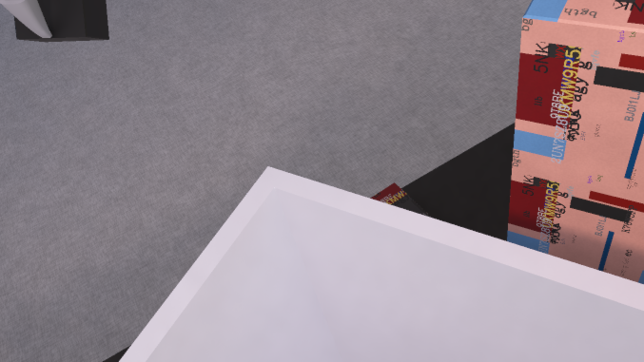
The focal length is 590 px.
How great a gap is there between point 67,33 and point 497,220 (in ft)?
1.385

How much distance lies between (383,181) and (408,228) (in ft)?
4.620

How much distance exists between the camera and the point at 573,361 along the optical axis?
251 mm

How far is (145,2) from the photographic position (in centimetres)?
257.5

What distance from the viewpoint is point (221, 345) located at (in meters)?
0.270

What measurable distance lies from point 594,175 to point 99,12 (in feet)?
1.606

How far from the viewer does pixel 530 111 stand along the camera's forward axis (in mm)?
234

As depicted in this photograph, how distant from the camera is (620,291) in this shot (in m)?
0.208

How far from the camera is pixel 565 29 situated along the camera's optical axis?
0.201m

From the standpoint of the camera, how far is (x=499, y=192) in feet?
1.702

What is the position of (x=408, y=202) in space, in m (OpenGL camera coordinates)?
(0.072, -0.018, -0.495)

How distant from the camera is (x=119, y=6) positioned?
259.8cm

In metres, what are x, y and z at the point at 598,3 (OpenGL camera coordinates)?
(0.093, 0.059, -0.201)

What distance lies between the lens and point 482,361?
0.296 metres

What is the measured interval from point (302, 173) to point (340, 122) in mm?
225

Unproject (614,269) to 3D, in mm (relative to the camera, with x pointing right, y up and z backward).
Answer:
(136, -41, -279)
